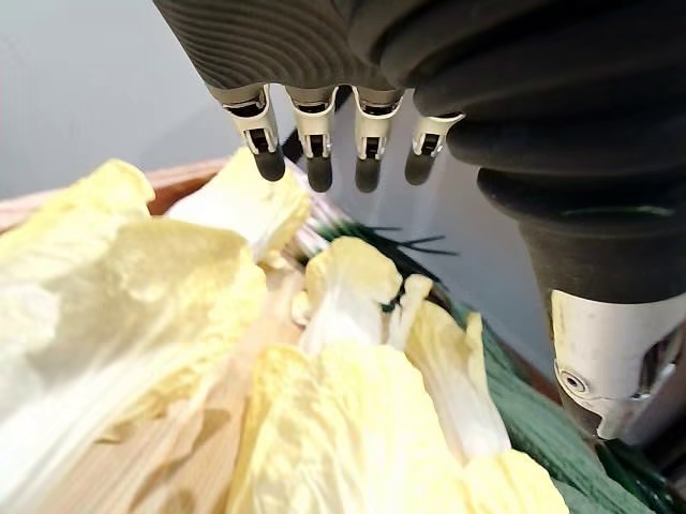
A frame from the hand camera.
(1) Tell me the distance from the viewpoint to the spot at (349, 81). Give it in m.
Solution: 0.076 m
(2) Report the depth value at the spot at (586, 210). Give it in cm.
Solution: 6.0 cm
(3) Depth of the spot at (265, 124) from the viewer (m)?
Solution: 0.122 m
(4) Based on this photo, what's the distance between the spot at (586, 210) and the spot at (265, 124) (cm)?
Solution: 10.7 cm
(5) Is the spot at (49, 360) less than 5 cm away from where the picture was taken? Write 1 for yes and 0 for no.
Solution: 0
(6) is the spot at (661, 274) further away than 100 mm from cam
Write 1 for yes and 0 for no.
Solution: 0
